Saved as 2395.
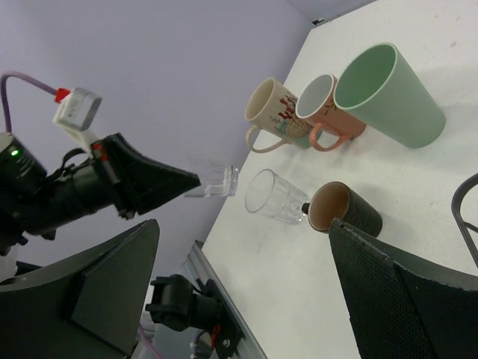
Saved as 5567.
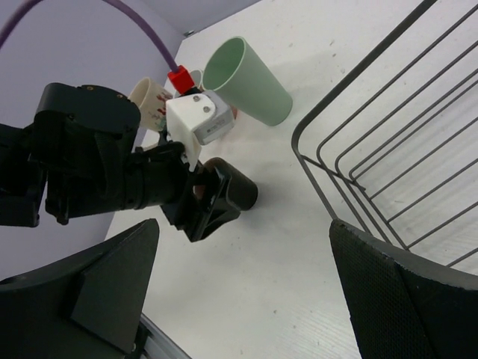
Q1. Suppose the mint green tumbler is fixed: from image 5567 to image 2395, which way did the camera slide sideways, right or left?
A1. left

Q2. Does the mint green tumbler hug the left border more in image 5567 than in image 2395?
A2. yes

